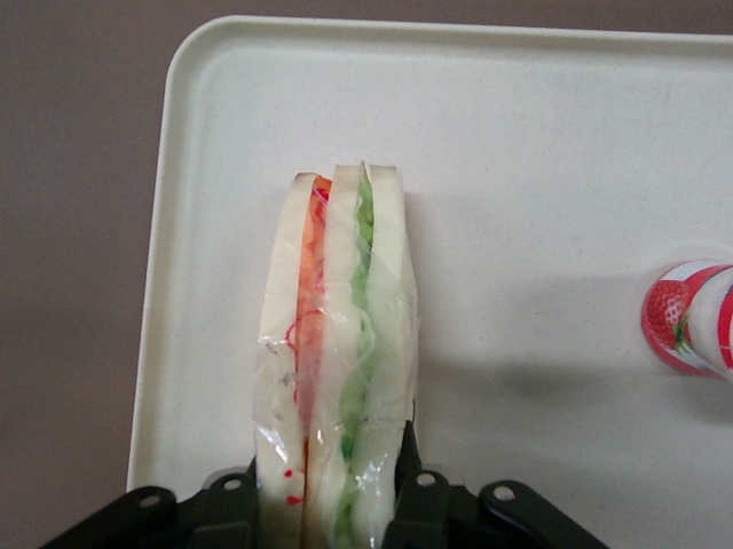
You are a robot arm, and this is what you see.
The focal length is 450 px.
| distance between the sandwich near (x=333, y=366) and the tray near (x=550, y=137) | 147 mm |
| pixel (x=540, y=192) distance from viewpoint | 199 mm |
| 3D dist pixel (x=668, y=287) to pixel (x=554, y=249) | 46 mm |
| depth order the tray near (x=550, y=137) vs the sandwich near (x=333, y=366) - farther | the tray |
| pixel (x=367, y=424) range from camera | 122 mm |
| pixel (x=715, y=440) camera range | 190 mm |
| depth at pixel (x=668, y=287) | 179 mm |
